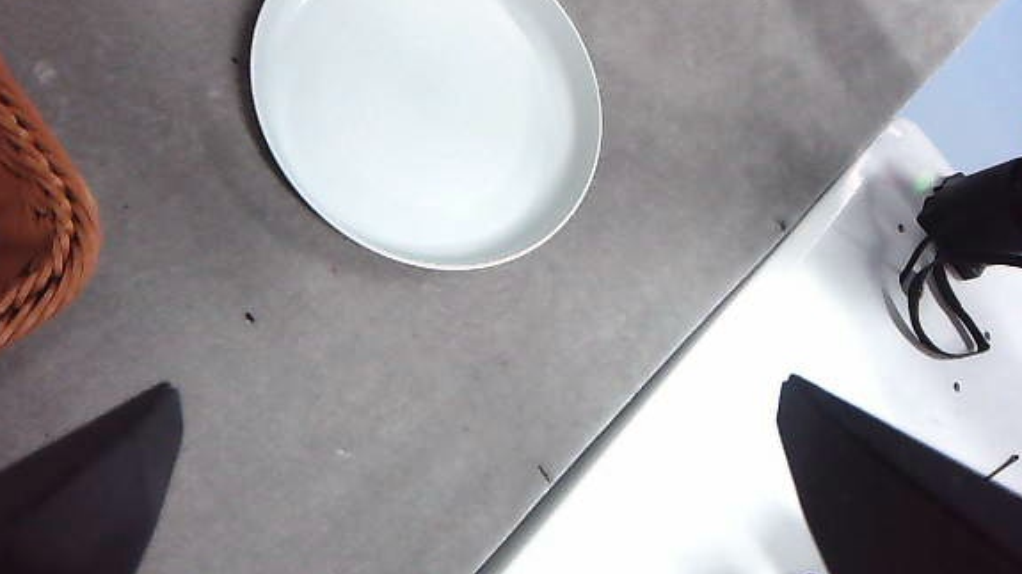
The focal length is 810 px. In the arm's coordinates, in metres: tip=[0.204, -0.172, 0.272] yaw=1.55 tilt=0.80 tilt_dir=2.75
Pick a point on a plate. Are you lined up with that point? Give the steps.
Plate: at (425, 93)
Spot straight below the gripper: (278, 484)
Error right in the picture ≈ 0.056 m
Error up in the picture ≈ 0.193 m
Picture right, in the arm's axes = (cos(yaw), sin(yaw)) = (cos(1.55), sin(1.55)) = (0.021, 1.000)
Picture up, in the arm's axes = (-sin(yaw), cos(yaw)) = (-1.000, 0.021)
Move = error right · picture right + error up · picture up = 0.056 · (0.021, 1.000) + 0.193 · (-1.000, 0.021) = (-0.192, 0.060) m
Target = tip + move = (0.204, -0.172) + (-0.192, 0.060) = (0.012, -0.112) m
Distance to move = √((-0.192)² + 0.060²) = 0.201 m
Lined up (within 0.02 m)? 0.201 ≥ 0.02, so no
